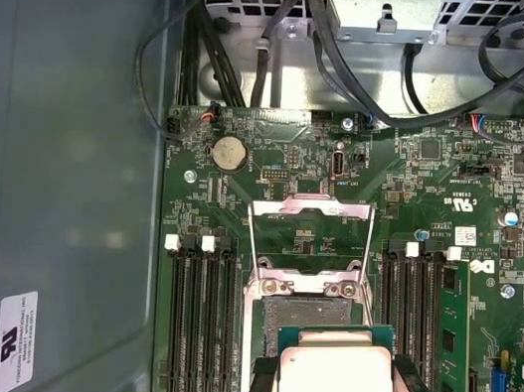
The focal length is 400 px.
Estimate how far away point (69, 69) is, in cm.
14.4
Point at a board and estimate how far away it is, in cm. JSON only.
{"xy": [294, 184], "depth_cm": 24.0}
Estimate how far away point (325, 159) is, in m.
0.242
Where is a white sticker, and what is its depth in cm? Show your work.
Pixel: (17, 339)
Endpoints: (13, 389), (18, 295)
Size in the image = √((18 − 13)² + (389 − 295)²) = 94 px
True size ≈ 3.0 cm
Depth = focal length × true size ÷ size in the image = 400 × 3.0 ÷ 94 = 12.8 cm
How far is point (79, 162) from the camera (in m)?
0.154
